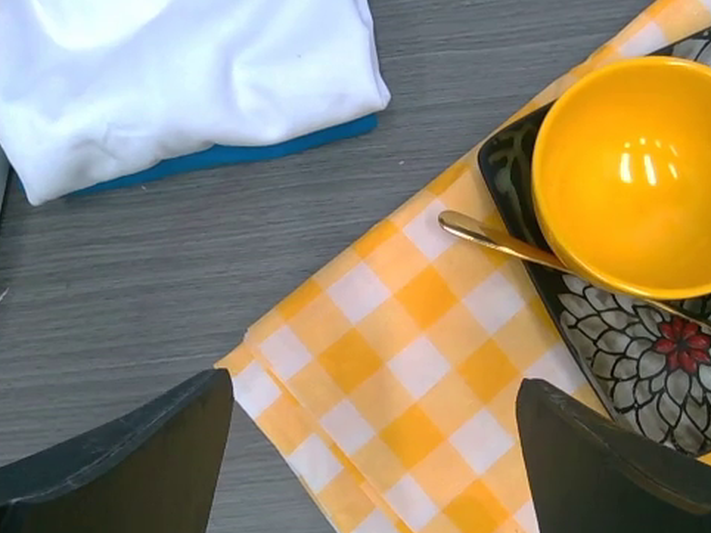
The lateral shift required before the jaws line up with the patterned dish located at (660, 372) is 14.3cm right.
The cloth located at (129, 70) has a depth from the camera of 28.8cm.
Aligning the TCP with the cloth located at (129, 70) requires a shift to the left.
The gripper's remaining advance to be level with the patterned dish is 8.6cm.
